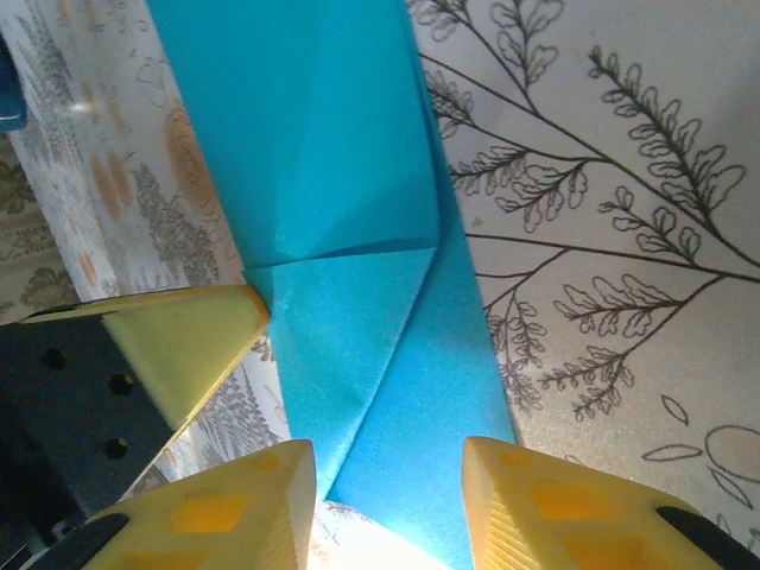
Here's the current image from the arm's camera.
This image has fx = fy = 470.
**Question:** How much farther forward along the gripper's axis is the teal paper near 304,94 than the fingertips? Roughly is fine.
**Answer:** 2 inches

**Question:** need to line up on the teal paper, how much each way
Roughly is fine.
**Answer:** left by 1 inch and up by 3 inches

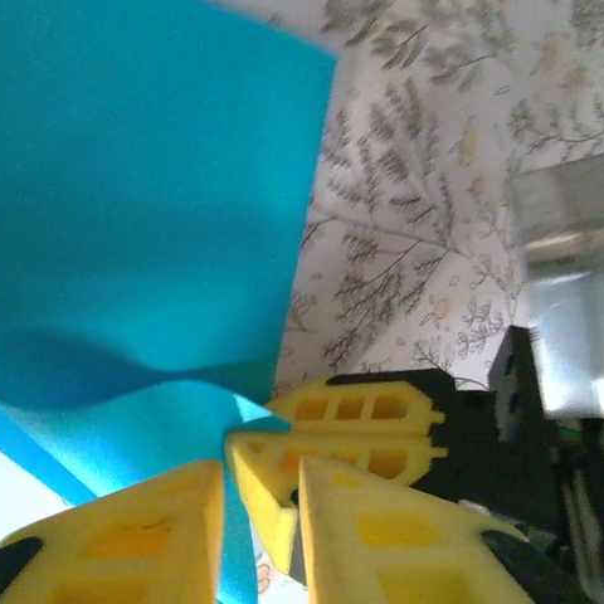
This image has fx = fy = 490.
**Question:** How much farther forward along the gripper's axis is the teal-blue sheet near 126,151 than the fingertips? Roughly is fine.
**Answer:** 2 inches

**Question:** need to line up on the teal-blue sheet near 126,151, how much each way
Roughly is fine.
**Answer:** left by 1 inch and up by 2 inches

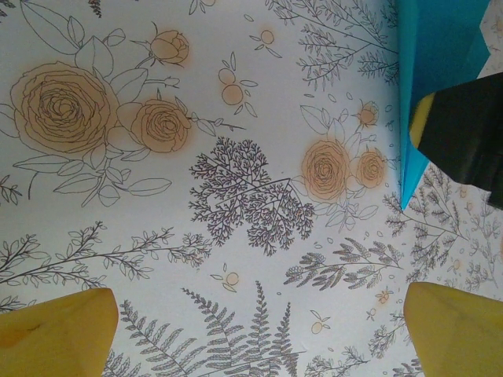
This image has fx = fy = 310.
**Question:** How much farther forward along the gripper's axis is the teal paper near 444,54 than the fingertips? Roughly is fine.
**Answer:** 7 inches

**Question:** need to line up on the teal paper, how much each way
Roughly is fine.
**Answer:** right by 6 inches and up by 2 inches

